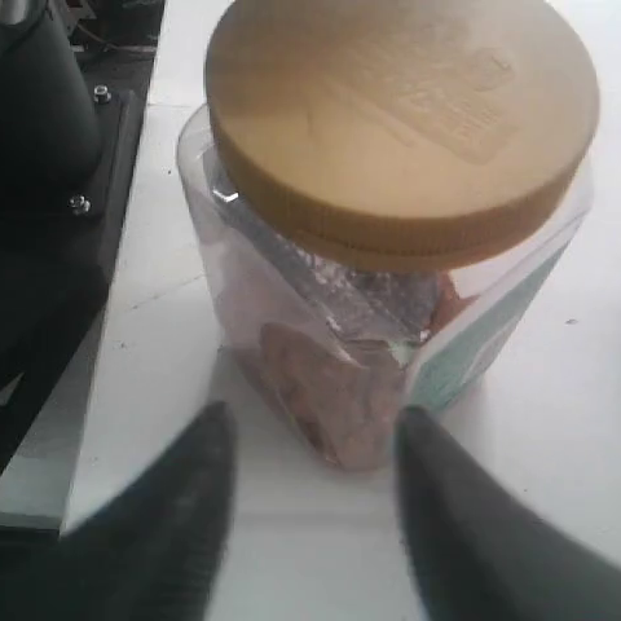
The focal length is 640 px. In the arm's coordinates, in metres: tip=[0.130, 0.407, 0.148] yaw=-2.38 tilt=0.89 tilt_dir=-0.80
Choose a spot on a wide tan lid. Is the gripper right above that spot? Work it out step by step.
Wide tan lid: at (400, 109)
Going straight down, the gripper lands at: (304, 560)
Gap right in the picture ≈ 0.019 m
Gap up in the picture ≈ 0.073 m
Picture right, in the arm's axes = (cos(yaw), sin(yaw)) = (cos(-2.38), sin(-2.38)) = (-0.724, -0.690)
Picture up, in the arm's axes = (-sin(yaw), cos(yaw)) = (0.690, -0.724)
Move = gap right * picture right + gap up * picture up = 0.019 * (-0.724, -0.690) + 0.073 * (0.690, -0.724) = (0.037, -0.066) m
New position = tip + move = (0.130, 0.407) + (0.037, -0.066) = (0.167, 0.341) m
Distance to move = sqrt(0.037^2 + (-0.066)^2) = 0.076 m
Lined up (within 0.02 m)? 0.076 >= 0.02, so no
